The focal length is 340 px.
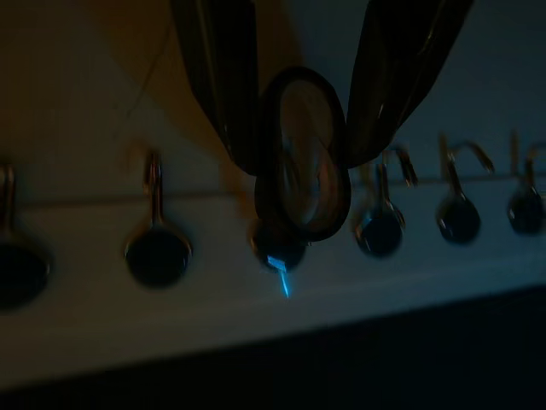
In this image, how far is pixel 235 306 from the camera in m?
0.113

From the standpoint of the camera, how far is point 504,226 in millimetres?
149

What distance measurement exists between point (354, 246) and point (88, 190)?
0.090m

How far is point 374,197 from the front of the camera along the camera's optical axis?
0.410ft

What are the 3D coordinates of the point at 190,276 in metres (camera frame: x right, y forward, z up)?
(-0.027, 0.109, -0.021)

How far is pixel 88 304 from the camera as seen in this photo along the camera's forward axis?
0.329 feet

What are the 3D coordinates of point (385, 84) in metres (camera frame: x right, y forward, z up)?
(0.024, 0.072, 0.027)

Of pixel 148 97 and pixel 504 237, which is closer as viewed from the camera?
pixel 148 97

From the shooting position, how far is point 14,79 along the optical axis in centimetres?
9.1

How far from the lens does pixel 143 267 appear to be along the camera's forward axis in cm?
10.4

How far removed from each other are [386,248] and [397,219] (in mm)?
12

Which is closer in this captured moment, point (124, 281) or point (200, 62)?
point (200, 62)

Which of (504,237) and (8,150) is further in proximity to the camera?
(504,237)

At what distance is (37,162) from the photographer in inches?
3.70

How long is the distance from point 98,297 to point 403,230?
109mm

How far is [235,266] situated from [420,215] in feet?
0.248

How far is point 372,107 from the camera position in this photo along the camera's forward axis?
7.9 cm
